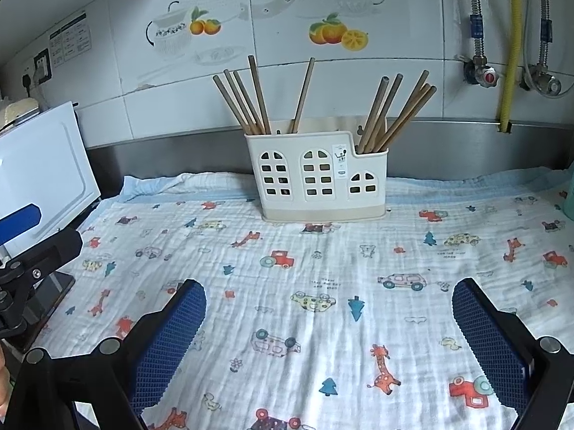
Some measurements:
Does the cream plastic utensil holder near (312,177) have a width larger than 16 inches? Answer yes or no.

no

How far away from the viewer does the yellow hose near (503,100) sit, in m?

Maybe 0.482 metres.

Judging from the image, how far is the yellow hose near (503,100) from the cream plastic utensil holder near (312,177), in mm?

I'd say 382 millimetres.

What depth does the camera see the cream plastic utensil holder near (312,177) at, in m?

Its depth is about 0.428 metres.

